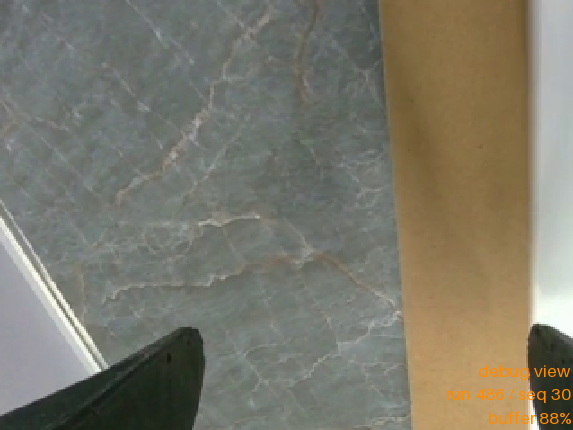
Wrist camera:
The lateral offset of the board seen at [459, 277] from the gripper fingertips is 0.03 meters to the right.
